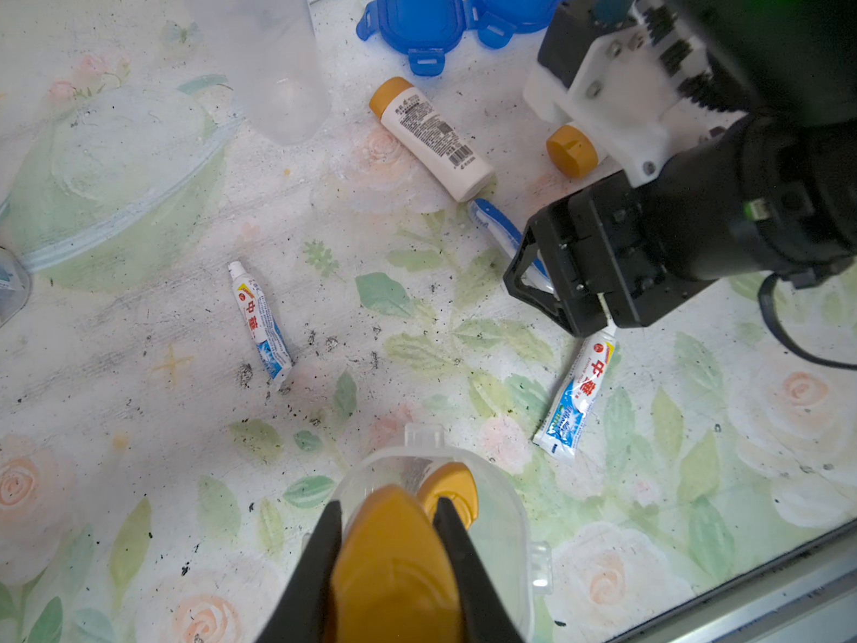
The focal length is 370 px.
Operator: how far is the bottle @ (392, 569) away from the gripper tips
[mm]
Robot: 29mm.
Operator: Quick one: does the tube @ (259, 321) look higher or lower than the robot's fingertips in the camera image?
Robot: Higher.
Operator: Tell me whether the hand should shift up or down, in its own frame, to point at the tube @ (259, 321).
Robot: Down.
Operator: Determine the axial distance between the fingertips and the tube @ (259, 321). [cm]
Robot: 18.1cm.
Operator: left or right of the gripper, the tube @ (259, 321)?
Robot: Left.
